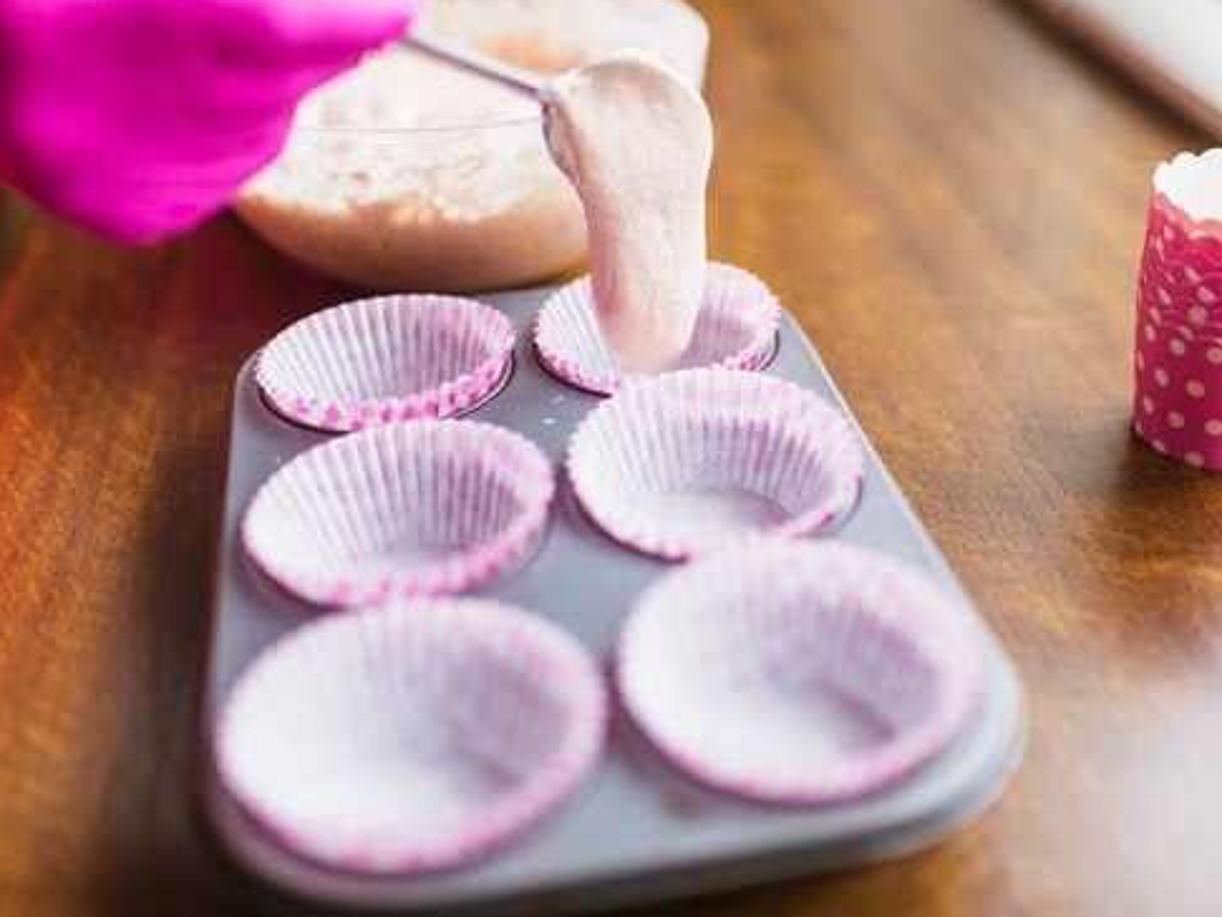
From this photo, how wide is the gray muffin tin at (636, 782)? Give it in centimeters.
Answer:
roughly 17.9 centimetres
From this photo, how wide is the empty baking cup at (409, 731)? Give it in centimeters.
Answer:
roughly 6.2 centimetres
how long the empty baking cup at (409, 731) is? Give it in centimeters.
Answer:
roughly 9.1 centimetres
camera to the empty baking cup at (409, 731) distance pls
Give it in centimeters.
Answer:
roughly 51.5 centimetres
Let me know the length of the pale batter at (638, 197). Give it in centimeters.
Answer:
roughly 8.6 centimetres
